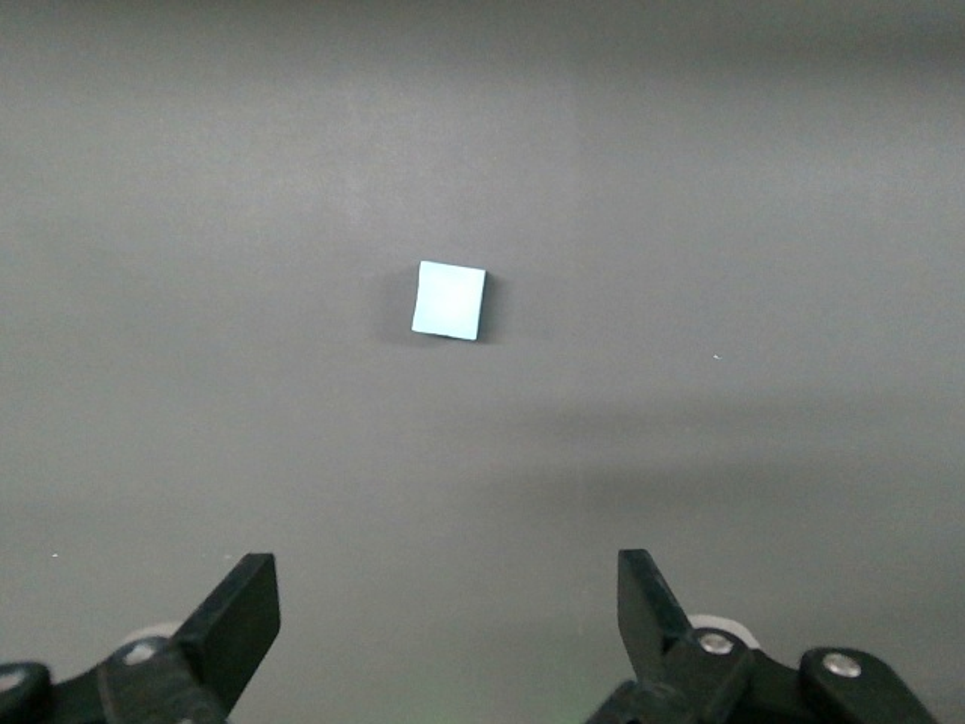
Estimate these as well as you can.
I need the width of the block.
(a) 56 mm
(b) 32 mm
-> a
Estimate the camera's range to the block.
(a) 796 mm
(b) 233 mm
(c) 351 mm
(d) 529 mm
-> d
